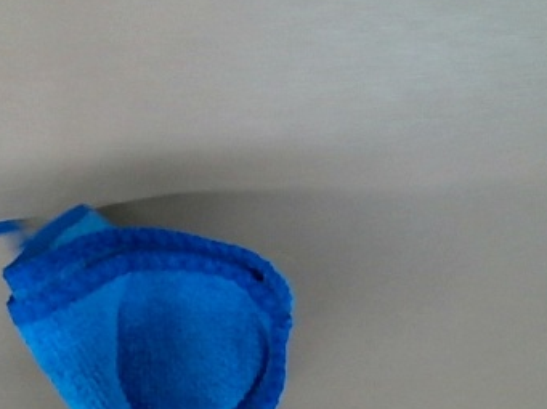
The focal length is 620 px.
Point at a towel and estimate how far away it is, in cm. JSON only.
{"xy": [156, 328], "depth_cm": 15.6}
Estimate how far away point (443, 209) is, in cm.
29.5
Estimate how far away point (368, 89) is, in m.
0.29
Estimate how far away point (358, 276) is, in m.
0.31
